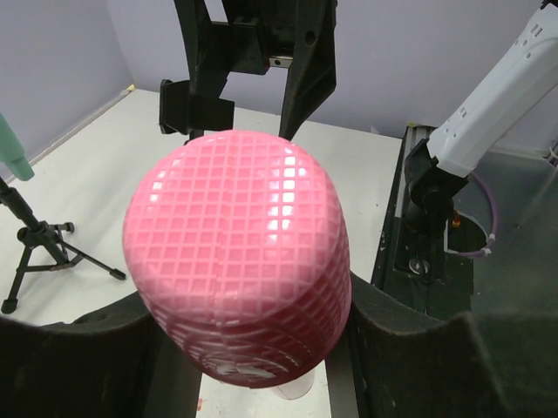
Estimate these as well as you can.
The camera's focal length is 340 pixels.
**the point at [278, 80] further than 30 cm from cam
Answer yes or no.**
yes

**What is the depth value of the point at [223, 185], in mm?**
70

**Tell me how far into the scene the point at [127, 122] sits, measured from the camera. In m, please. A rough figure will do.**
0.81

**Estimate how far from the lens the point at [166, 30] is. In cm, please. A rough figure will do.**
81

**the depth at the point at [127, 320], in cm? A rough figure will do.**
7

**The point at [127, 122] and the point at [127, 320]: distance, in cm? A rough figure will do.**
85

